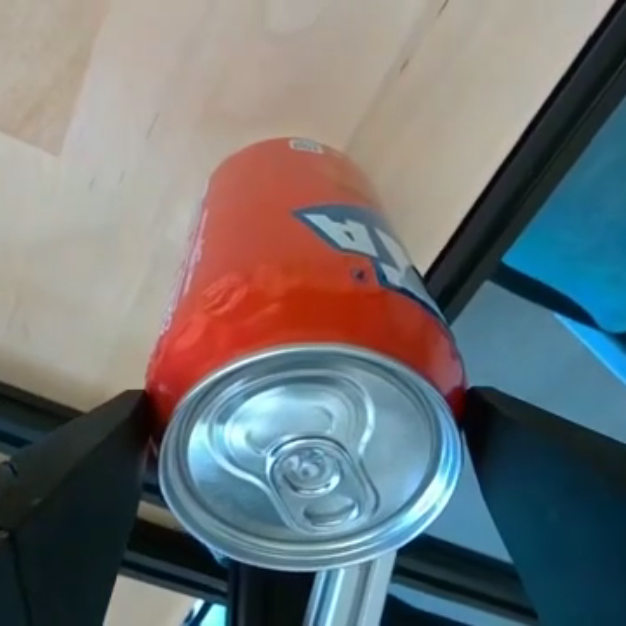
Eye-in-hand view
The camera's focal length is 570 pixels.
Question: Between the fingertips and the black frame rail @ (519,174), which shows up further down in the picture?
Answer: the fingertips

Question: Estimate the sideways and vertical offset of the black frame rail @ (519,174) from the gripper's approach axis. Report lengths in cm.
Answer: right by 8.2cm, then up by 3.5cm

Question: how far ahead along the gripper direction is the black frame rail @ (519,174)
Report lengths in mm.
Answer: 110mm

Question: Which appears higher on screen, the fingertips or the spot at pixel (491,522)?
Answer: the fingertips

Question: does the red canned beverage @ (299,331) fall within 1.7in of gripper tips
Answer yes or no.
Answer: yes

